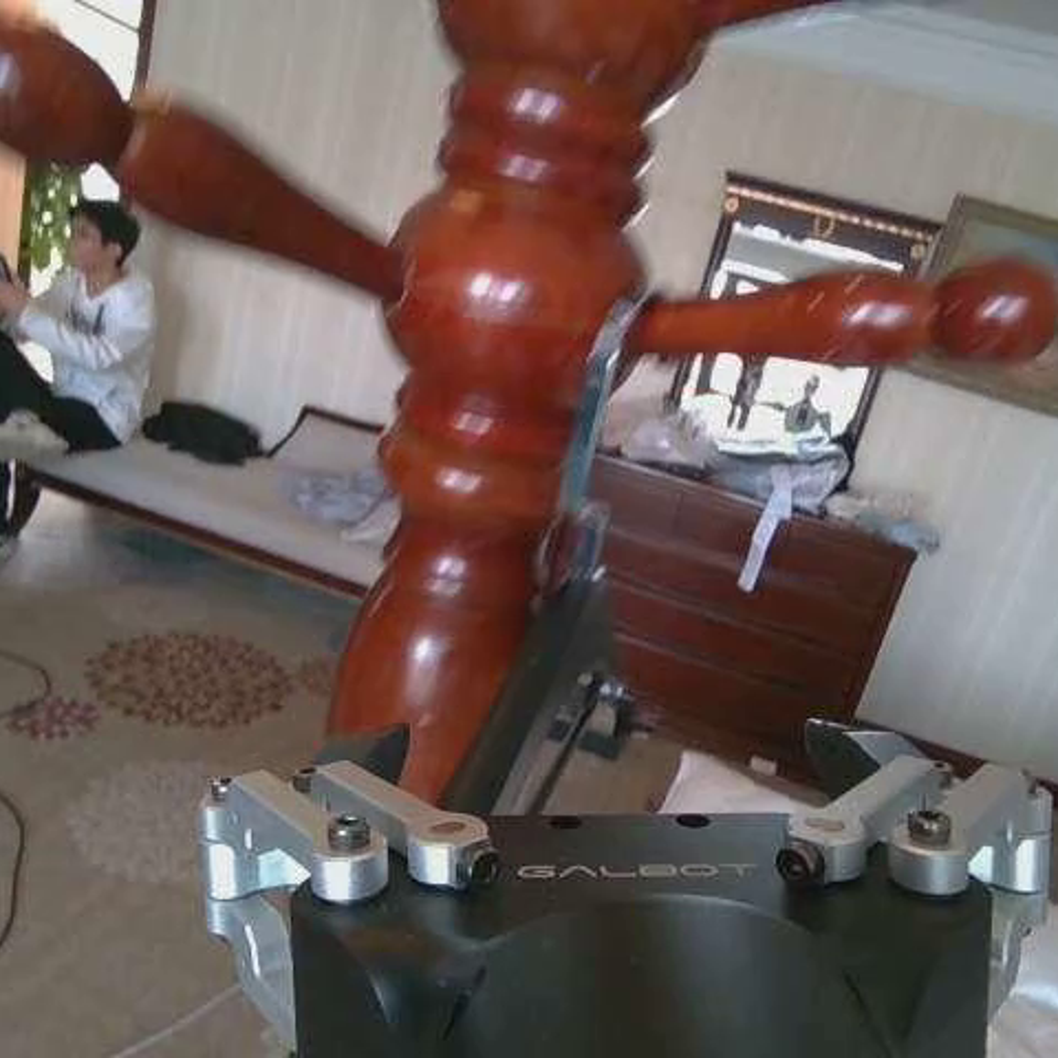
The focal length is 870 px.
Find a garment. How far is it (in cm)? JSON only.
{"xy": [98, 340], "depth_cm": 303.7}
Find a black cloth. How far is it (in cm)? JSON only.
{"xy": [9, 384], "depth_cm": 291.1}
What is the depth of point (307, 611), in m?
3.234
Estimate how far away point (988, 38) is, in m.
2.841
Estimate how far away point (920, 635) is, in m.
3.319
